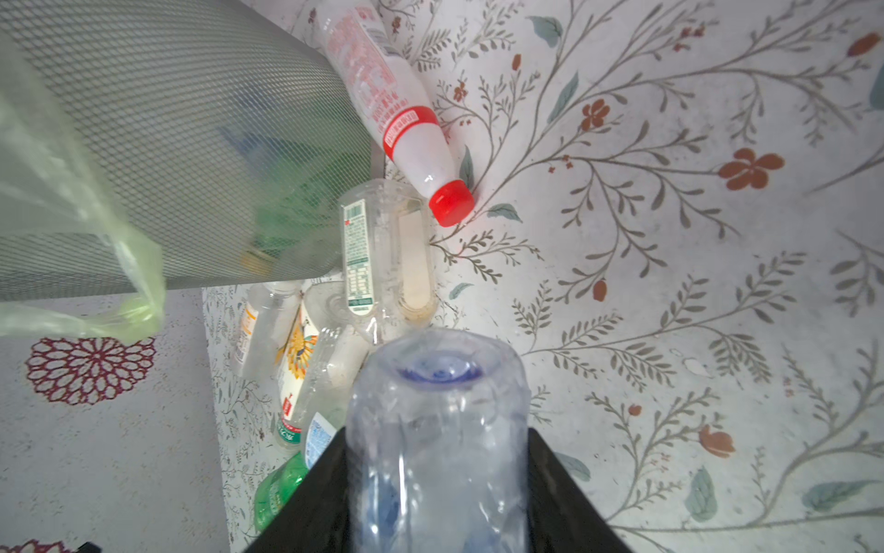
Please give distance of the green bottle at 274,492 from the cap at 452,202.
A) 51.5 cm
B) 31.8 cm
C) 134.7 cm
D) 83.3 cm
B)

is the cap at 452,202 over 6.6 cm wide
A) No
B) Yes
A)

How far into the scene is the green bottle at 274,492, counting from the camera?
A) 30.6 cm
B) 64.8 cm
A)

